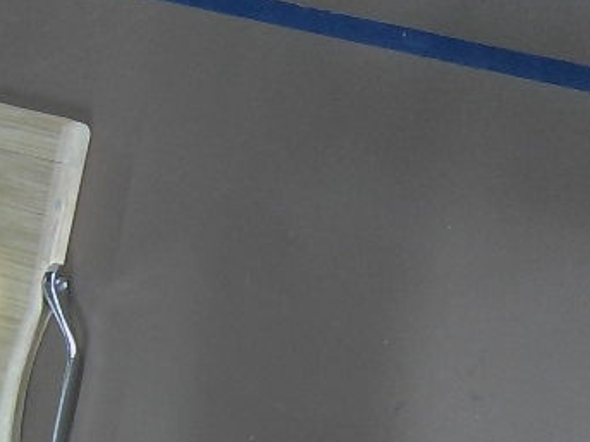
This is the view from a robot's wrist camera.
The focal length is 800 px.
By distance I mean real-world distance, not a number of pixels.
(1) How far from the spot at pixel (372,349) is the spot at pixel (484,265)?
Solution: roughly 6.0 centimetres
(2) How far from the spot at pixel (186,239) is the spot at pixel (207,344)?
Solution: roughly 4.7 centimetres
(3) How far from the spot at pixel (159,210) is the spot at pixel (93,248)?
Solution: roughly 3.4 centimetres
(4) Report the depth value at the spot at pixel (186,239).
Solution: roughly 35.3 centimetres
(5) Quick one: depth of the spot at pixel (178,26)?
Solution: roughly 35.3 centimetres
(6) Check: the spot at pixel (159,210) nearer than 80 centimetres to camera?
Solution: yes
